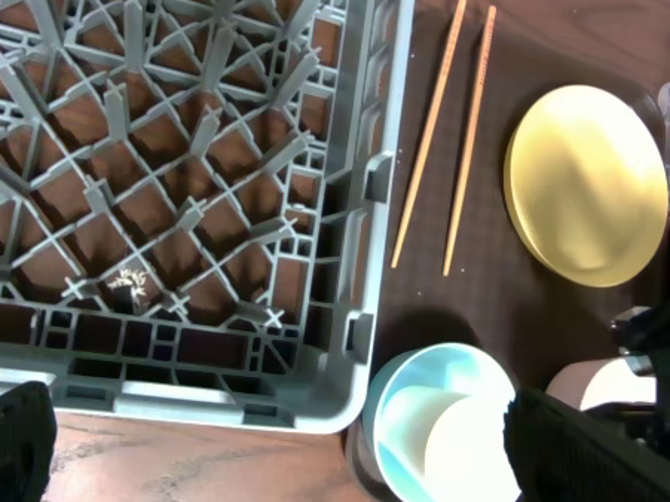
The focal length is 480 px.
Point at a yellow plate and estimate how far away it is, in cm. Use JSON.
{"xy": [586, 181], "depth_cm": 44.9}
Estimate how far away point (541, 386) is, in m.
0.42
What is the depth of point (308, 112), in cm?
37.6
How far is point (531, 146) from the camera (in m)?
0.43
